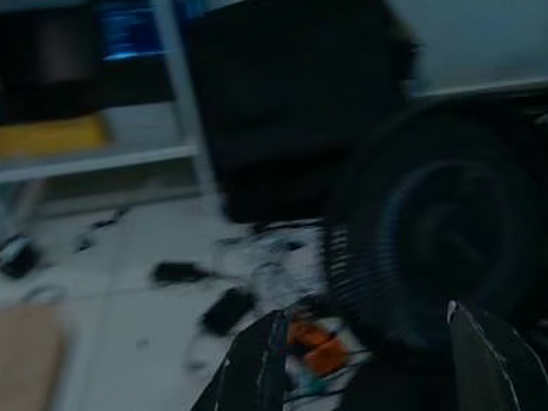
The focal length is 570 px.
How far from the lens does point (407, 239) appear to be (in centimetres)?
64.9

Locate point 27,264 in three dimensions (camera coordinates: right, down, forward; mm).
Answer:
(-577, 141, 1383)

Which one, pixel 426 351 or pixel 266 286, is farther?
pixel 266 286

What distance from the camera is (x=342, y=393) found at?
96.6cm

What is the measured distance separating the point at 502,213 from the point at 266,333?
1.975 ft

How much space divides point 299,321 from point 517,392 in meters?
1.043

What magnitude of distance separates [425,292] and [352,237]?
0.367ft

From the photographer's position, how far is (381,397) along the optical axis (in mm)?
948

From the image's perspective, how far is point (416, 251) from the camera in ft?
2.136

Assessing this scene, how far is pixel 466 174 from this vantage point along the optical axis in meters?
0.635

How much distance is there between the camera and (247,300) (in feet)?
3.856

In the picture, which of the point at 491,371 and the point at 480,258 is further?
the point at 480,258

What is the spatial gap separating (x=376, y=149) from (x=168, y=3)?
0.707m

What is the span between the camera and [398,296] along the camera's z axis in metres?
0.651

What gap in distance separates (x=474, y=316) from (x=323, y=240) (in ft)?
1.749

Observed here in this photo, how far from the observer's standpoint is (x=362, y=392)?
0.961 m

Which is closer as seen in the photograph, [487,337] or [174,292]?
[487,337]

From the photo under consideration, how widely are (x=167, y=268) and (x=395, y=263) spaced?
0.743 m

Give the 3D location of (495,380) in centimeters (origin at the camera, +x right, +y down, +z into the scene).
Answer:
(3.2, 2.6, 8.0)

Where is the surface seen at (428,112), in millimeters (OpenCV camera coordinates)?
(164, -98, 609)

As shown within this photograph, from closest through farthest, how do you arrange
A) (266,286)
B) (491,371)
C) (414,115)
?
(491,371) < (414,115) < (266,286)

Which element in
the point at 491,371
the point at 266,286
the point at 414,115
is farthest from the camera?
the point at 266,286

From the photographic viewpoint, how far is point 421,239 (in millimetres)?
648
